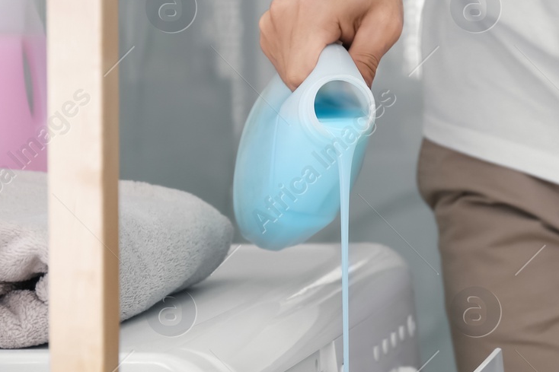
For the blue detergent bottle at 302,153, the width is 0.10 m.
